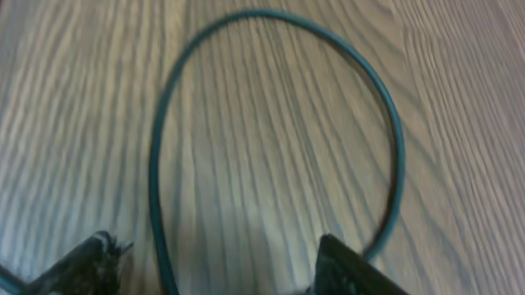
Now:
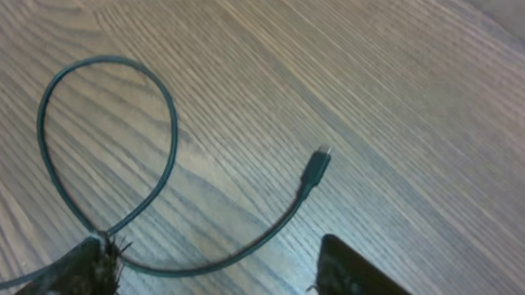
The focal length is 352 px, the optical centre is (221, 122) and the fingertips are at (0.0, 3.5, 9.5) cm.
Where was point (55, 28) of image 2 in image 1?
[351, 8]
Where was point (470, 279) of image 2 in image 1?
out of view
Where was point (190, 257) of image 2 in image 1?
out of view
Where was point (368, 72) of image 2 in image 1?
out of view
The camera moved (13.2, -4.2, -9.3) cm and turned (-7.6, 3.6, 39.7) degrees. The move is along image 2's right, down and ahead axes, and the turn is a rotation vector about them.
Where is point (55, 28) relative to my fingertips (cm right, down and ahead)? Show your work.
Match in image 1: (351, 8)
Lens distortion: small
With the camera's turn undone = (351, 8) rotated by (7.6, -3.6, -39.7) degrees = (212, -95)
Disparity in x = 212 - 55 = 157 px
Pixels from centre = 212 - 221 = -9 px
Depth = (focal length * move right - pixels from centre * move ahead) / disparity = (352 * 13.2 - (-9) * (-9.3)) / 157 = (4646.4 - 83.7) / 157 = 4562.7 / 157 = 29.1 cm
Right of the camera = (x - centre x) * depth / focal length = (55 - 221) * 29.1 / 352 = -13.7 cm
Down from the camera = (y - centre y) * depth / focal length = (28 - 122) * 29.1 / 352 = -7.8 cm
From the fingertips = (right, down, depth) - fingertips = (-13.7, -7.8, 29.1) - (0.0, 3.5, 9.5) = (-13.7, -11.3, 19.6) cm
Between the fingers? no
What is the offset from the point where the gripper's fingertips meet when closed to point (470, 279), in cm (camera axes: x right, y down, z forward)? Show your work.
Match in image 1: out of view, so can't triangulate
Depth by eye ~ 21.9 cm
Right of the camera ~ 15.7 cm
Down from the camera ~ 9.9 cm
From the fingertips = (right, down, depth) - fingertips = (15.7, 9.9, 21.9) - (0.0, 3.5, 9.5) = (15.7, 6.4, 12.4) cm
Between the fingers? no
